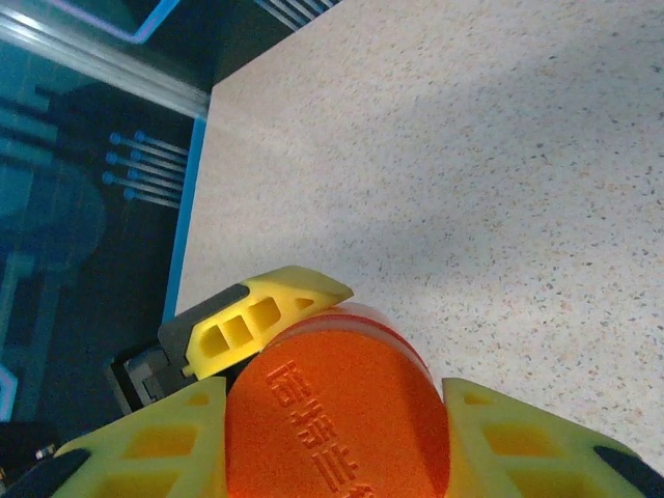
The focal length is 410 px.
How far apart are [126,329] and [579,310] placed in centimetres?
71.7

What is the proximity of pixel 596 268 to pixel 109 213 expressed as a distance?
0.73 m

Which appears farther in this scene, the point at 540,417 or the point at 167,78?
the point at 167,78

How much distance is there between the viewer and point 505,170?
0.32 meters

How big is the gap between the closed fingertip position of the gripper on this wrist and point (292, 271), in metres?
0.08

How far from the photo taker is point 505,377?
0.952ft

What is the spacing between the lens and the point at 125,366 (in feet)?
0.54

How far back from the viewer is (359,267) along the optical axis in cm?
41.4

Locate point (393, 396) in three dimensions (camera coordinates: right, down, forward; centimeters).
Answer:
(1.1, 2.7, 7.5)

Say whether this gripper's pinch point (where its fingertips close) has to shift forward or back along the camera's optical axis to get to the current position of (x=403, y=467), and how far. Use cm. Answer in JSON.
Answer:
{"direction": "back", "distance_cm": 2.0}

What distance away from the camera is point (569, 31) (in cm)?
30.1

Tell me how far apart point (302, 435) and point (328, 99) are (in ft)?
1.58

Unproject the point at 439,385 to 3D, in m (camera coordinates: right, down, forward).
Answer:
(0.085, 0.106, 0.325)

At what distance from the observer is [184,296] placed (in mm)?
700

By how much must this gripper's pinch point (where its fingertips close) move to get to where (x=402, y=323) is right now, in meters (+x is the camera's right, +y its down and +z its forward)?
(0.060, 0.028, 0.271)

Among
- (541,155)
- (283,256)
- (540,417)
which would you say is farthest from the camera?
(283,256)

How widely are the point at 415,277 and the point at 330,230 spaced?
130mm

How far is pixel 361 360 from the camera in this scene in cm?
7.7

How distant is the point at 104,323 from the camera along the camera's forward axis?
0.70 metres

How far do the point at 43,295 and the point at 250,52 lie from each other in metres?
0.51

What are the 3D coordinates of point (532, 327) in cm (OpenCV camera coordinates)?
(14.0, 5.2, 28.3)

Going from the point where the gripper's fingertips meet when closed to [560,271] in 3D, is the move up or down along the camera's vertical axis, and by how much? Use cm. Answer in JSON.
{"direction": "up", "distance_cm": 2.2}

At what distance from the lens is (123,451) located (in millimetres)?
62

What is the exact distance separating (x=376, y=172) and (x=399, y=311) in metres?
0.15

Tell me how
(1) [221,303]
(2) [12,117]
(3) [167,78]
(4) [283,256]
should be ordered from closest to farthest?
(1) [221,303] < (4) [283,256] < (2) [12,117] < (3) [167,78]

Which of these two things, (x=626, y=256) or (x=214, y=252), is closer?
(x=626, y=256)

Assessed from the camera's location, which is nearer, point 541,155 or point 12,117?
point 541,155
